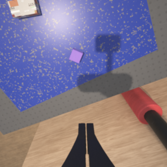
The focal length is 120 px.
In the real scene, the box seen at (x=23, y=8) and the cube seen at (x=76, y=55) are separated by 167 mm, point to point.
The distance between the lens and the spot at (x=102, y=74) is 404 mm.
In camera coordinates, the box seen at (x=23, y=8) has a depth of 296 mm.
